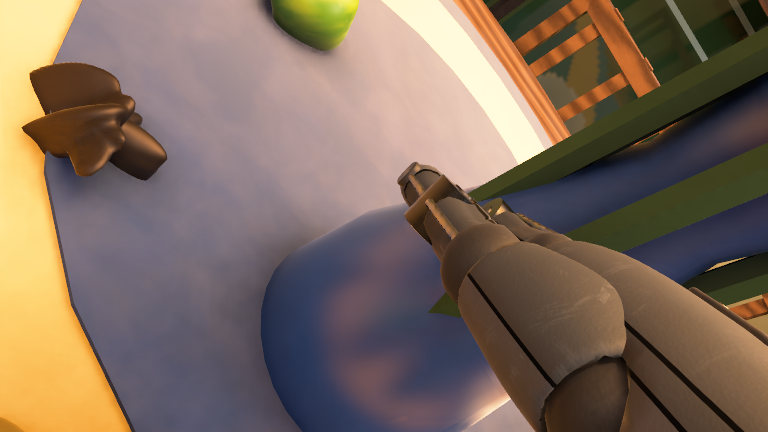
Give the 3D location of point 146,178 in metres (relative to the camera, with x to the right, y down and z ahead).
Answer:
(-0.120, -0.019, 0.276)

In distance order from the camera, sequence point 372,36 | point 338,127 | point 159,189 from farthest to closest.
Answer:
point 372,36 → point 338,127 → point 159,189

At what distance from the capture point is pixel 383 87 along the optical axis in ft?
1.671

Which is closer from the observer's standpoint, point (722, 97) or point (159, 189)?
point (722, 97)

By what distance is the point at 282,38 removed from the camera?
0.422 m

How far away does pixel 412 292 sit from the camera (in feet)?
0.789

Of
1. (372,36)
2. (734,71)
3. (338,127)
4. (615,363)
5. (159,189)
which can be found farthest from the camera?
(372,36)

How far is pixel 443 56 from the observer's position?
665 millimetres

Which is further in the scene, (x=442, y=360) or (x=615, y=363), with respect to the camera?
(x=442, y=360)

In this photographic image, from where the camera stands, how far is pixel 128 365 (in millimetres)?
231

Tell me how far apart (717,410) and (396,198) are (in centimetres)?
38.4

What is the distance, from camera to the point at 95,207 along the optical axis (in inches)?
9.88

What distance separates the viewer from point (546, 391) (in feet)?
0.257

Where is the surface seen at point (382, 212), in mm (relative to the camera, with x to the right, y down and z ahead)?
(-1, -2, 285)

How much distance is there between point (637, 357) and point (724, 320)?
0.049 feet

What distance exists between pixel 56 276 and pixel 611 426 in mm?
230

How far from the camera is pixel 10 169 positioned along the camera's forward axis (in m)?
0.234

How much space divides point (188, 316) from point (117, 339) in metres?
0.035

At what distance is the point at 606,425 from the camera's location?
72 millimetres

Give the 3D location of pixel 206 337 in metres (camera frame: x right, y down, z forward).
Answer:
(-0.086, 0.059, 0.264)

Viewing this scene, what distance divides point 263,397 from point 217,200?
11.0cm

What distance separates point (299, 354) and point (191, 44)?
0.685 feet

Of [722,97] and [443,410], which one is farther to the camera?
[443,410]
